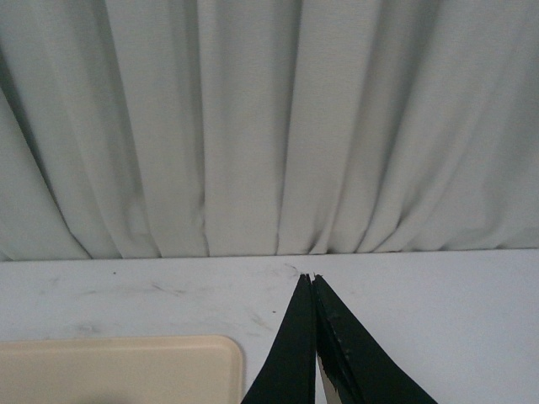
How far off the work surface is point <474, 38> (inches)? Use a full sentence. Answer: Relative to the work surface, the height of point <474, 38> is 12.3 in.
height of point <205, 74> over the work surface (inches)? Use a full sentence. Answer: Relative to the work surface, the height of point <205, 74> is 10.9 in.
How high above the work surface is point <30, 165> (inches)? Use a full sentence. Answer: Measured up from the work surface, point <30, 165> is at 6.8 in.
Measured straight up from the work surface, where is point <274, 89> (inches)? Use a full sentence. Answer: Relative to the work surface, the height of point <274, 89> is 10.2 in.
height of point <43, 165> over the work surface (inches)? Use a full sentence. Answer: Point <43, 165> is 6.6 in above the work surface.
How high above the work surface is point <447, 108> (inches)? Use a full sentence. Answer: Point <447, 108> is 9.6 in above the work surface.
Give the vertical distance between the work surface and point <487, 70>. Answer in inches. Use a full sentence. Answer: Measured up from the work surface, point <487, 70> is at 11.2 in.
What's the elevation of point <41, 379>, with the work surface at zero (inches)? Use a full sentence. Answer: Point <41, 379> is 0.0 in above the work surface.
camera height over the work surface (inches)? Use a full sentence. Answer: The lens's height over the work surface is 13.4 in.
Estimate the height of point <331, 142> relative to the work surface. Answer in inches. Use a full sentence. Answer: Relative to the work surface, the height of point <331, 142> is 8.1 in.
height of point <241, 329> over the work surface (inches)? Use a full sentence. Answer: Relative to the work surface, the height of point <241, 329> is 0.0 in.
